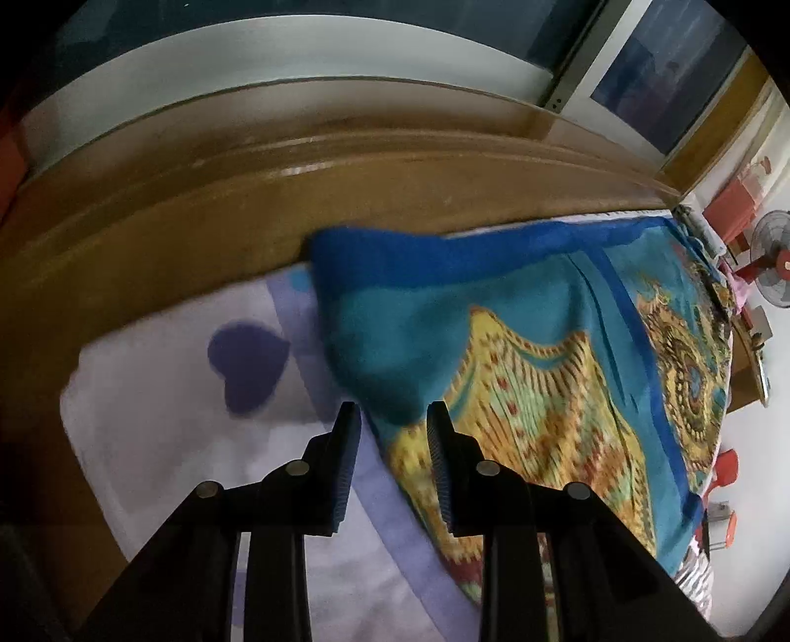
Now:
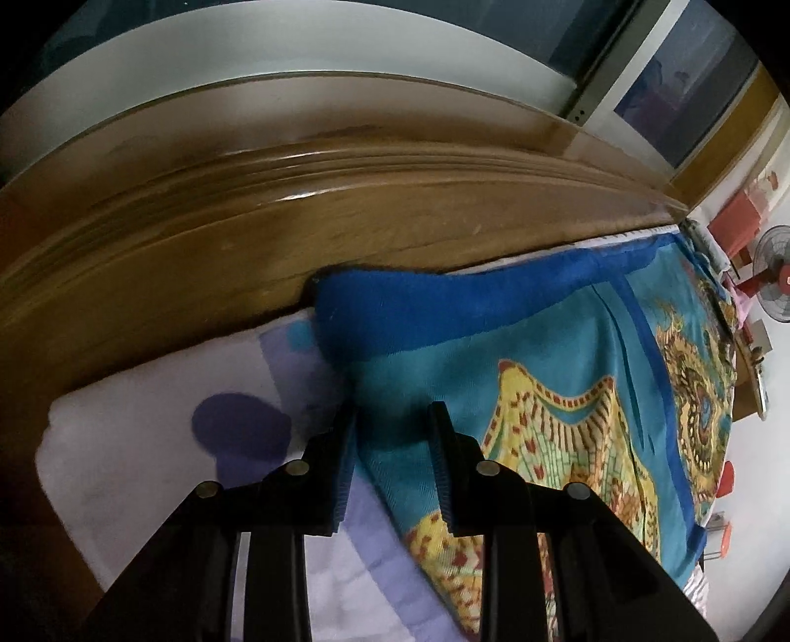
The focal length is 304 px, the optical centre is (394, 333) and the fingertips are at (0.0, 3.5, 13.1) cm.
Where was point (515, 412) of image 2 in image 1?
[485, 351]
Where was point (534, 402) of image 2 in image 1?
[504, 345]
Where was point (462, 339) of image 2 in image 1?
[437, 286]
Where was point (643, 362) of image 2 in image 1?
[620, 324]
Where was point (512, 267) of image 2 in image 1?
[486, 235]
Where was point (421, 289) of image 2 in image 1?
[400, 245]
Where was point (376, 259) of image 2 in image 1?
[360, 222]
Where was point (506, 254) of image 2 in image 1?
[480, 224]
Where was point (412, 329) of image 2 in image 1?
[392, 275]
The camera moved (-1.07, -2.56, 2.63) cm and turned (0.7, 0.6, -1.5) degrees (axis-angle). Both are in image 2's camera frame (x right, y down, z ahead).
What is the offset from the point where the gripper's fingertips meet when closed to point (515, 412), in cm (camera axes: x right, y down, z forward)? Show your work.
Same point in image 1: (485, 351)
Lens distortion: too large to triangulate
Depth by eye ≈ 14.2 cm
Right of the camera ≈ 6.1 cm
Down from the camera ≈ 4.0 cm
From the fingertips = (right, down, depth) − fingertips = (6.1, 4.0, 14.2) − (0.0, 3.5, 13.1) = (6.1, 0.5, 1.1) cm
Between the fingers? no
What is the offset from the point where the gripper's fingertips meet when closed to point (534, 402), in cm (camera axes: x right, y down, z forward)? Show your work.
Same point in image 1: (504, 345)
Lens distortion: too large to triangulate
Depth by eye ≈ 14.9 cm
Right of the camera ≈ 7.6 cm
Down from the camera ≈ 3.7 cm
From the fingertips = (right, down, depth) − fingertips = (7.6, 3.7, 14.9) − (0.0, 3.5, 13.1) = (7.6, 0.2, 1.8) cm
Between the fingers? no
